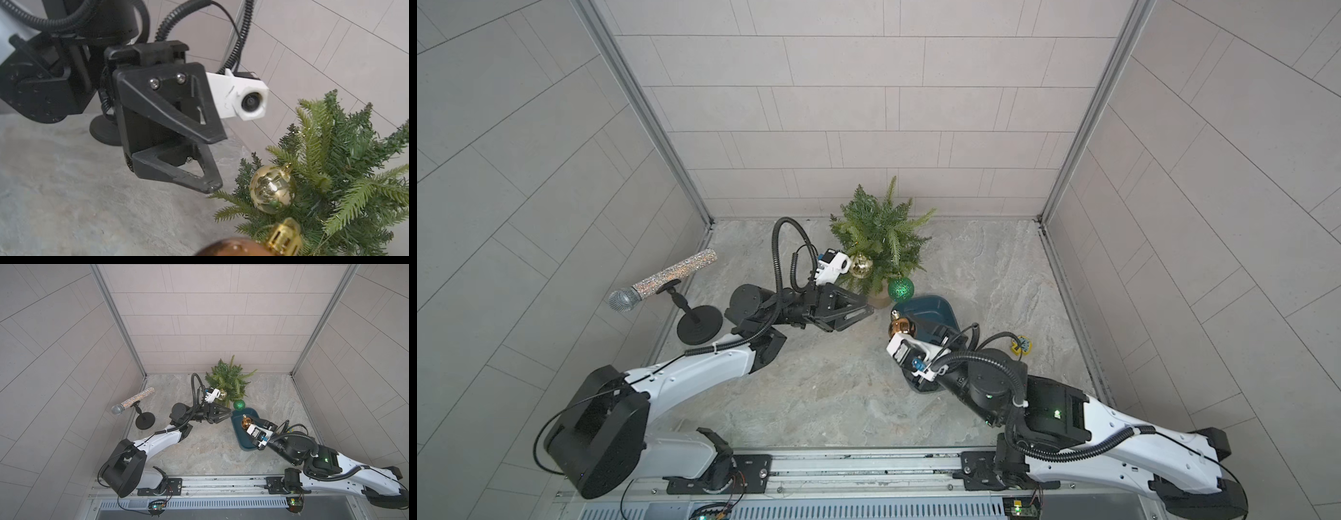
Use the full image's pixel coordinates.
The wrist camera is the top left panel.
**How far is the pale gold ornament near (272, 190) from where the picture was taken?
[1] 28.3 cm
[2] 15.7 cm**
[1] 28.3 cm

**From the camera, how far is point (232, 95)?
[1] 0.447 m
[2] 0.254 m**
[2] 0.254 m

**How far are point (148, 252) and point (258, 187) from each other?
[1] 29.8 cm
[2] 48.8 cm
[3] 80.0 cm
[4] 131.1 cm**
[1] 29.8 cm

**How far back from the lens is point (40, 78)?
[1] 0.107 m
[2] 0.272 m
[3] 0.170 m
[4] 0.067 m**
[2] 0.272 m

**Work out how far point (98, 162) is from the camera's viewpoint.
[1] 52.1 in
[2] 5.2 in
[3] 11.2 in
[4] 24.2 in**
[4] 24.2 in

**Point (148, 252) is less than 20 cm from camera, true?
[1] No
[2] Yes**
[1] No

